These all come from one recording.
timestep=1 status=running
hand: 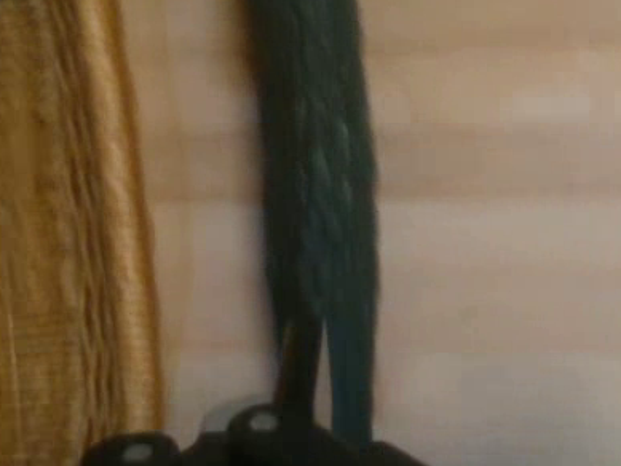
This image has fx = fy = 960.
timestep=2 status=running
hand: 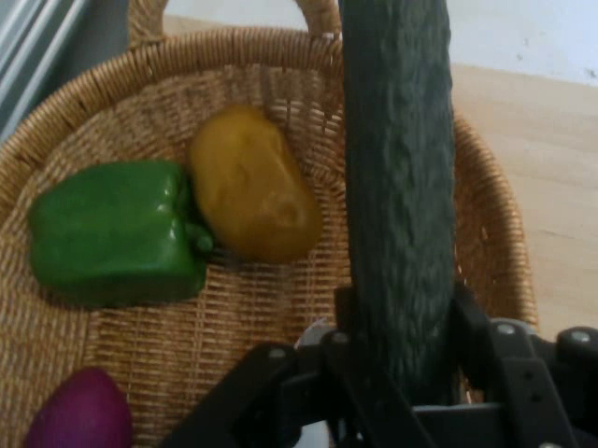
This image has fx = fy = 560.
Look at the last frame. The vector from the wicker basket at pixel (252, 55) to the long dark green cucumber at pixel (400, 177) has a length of 17 cm.
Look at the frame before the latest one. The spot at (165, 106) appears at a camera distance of 33 cm.
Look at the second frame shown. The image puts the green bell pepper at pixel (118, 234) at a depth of 27 cm.
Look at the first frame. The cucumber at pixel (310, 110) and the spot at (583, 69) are 9 cm apart.
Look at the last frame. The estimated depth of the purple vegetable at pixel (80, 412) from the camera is 26 cm.
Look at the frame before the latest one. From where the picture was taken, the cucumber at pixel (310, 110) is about 31 cm away.
